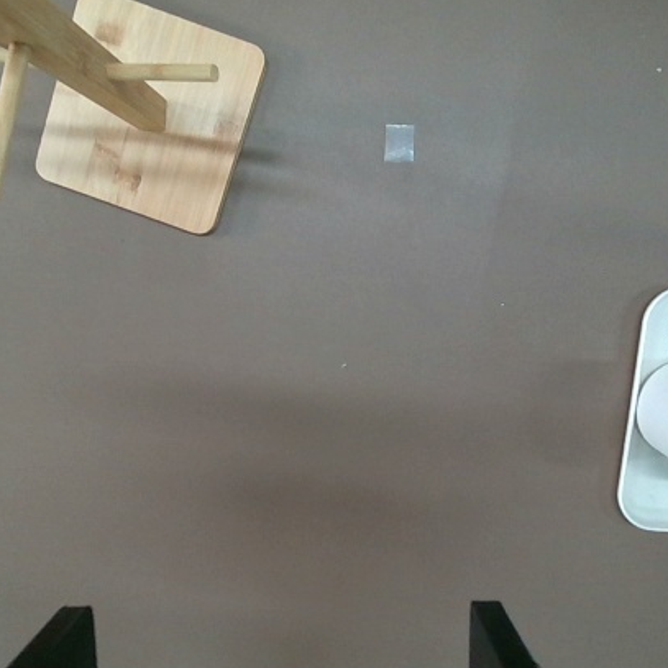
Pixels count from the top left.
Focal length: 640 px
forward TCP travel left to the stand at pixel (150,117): 34.7 cm
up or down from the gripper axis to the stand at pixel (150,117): up
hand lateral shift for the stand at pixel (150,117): left: 12.7 cm
